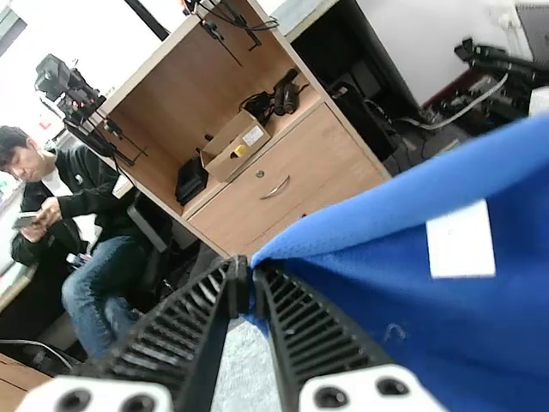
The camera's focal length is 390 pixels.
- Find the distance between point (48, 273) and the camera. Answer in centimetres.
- Approximately 182.7 cm.
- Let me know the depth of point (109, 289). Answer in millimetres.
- Approximately 1535 mm.
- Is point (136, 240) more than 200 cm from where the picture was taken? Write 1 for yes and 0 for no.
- 0
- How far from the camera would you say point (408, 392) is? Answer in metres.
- Approximately 0.072 m.
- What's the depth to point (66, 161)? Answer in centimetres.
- Approximately 166.9 cm.
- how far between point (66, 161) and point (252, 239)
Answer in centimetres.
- Approximately 94.7 cm.
